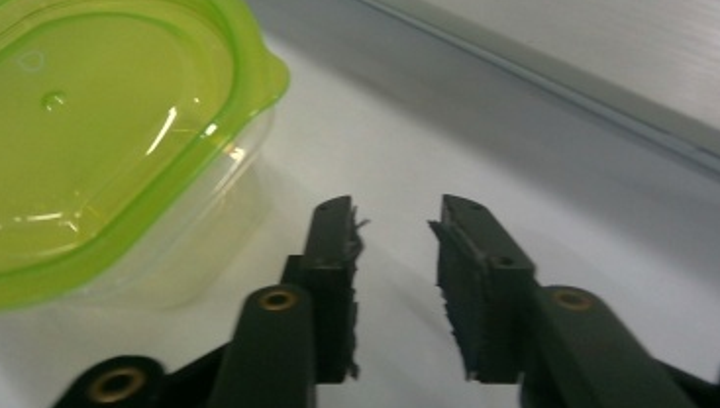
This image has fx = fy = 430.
Q1. In this picture, how far from the camera is the container at pixel (93,138)? Give it in centimetres. No need to be exact. Reply in plain English.
A1. The range from the camera to the container at pixel (93,138) is 16 cm.

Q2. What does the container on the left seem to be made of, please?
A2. It seems to be made of plastic.

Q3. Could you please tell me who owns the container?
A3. Sorry, I can't tell from the photo.

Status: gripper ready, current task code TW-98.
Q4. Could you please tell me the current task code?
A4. It's TW-98.

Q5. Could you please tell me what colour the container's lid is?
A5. The lid is a bright yellow-green.

